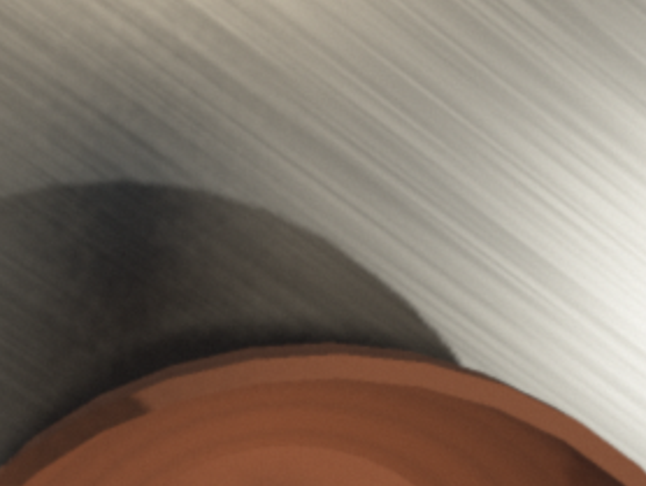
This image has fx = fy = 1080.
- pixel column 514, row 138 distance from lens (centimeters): 16.3
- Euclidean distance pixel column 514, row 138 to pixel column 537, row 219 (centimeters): 1.3
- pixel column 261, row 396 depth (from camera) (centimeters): 15.3
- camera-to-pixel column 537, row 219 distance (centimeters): 16.6
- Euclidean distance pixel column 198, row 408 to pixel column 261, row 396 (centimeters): 0.9
